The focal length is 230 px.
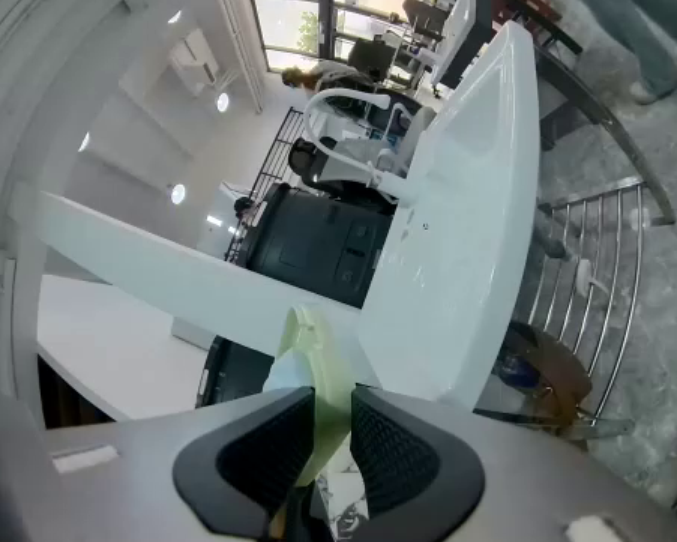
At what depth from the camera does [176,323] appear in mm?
1809

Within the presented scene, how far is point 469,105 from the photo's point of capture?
434 mm

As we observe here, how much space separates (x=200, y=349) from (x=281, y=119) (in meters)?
6.22

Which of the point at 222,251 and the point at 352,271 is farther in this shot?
the point at 222,251

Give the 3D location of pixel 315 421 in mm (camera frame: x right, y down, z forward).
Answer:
(-11, 74, 99)

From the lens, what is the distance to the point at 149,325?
165.6cm

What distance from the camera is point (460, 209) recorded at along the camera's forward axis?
0.57 meters

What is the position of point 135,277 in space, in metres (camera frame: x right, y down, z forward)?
(-0.693, 0.015, 0.627)

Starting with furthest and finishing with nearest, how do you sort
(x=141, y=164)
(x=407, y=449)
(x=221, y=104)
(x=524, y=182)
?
(x=221, y=104) → (x=141, y=164) → (x=524, y=182) → (x=407, y=449)

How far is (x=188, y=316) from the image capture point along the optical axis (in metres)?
0.64

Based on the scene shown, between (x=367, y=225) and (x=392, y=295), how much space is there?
0.58 metres

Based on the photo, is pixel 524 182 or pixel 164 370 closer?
pixel 524 182

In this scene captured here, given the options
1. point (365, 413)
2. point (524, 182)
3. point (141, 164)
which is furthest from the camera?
point (141, 164)

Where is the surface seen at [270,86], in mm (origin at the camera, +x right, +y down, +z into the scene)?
(-1831, -5086, 5169)

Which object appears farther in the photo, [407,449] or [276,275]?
[276,275]

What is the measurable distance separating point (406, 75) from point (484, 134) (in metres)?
3.70

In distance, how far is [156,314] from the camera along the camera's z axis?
6.001ft

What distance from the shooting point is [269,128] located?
553.2 centimetres

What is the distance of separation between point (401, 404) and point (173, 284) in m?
0.79

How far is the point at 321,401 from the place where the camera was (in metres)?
0.10

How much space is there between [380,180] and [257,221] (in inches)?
22.43

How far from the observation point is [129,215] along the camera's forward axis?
3.97 metres

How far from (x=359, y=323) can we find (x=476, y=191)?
0.51 meters
